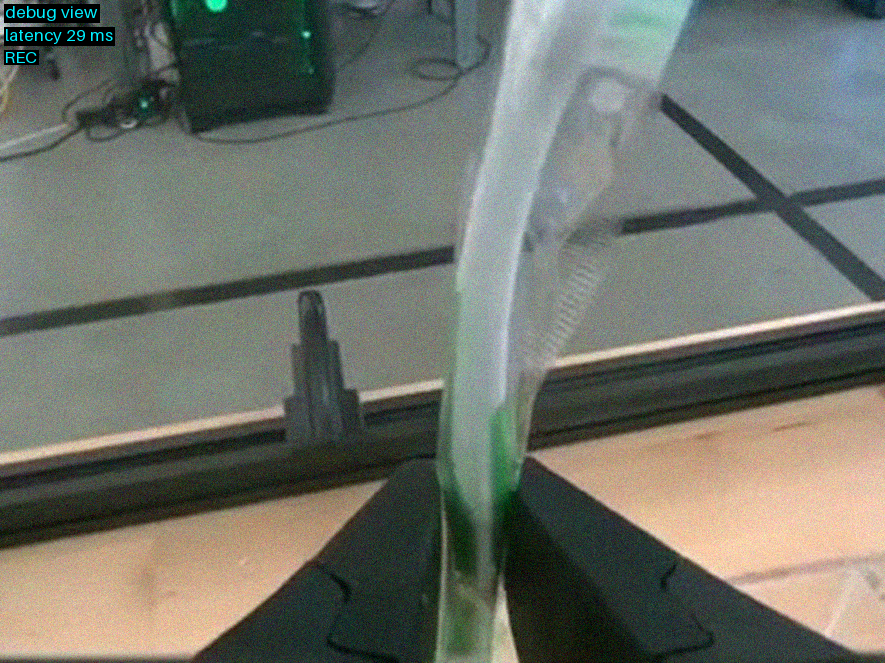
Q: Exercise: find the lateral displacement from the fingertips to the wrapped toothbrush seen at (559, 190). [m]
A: 0.007 meters to the right
